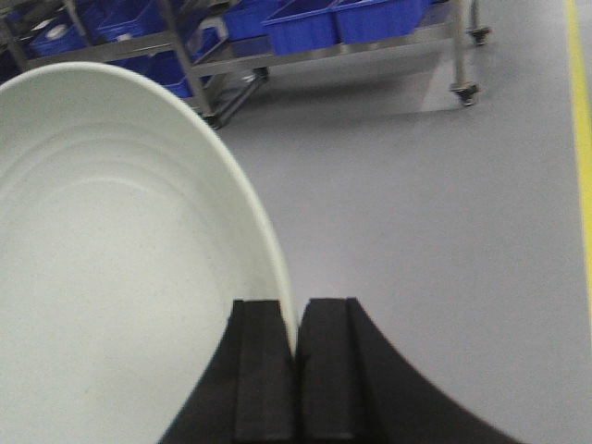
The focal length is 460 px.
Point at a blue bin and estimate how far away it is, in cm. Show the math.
Pixel: (302, 27)
Edges: (268, 30), (333, 20)
Size in pixels = √((333 - 268)² + (30 - 20)²) = 66 px
Physical size ≈ 31.5 cm
Distance = focal length · physical size / size in pixels = 460 · 31.5 / 66 = 219.5 cm
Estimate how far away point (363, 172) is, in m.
1.914
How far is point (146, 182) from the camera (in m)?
0.169
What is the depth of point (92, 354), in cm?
17.0
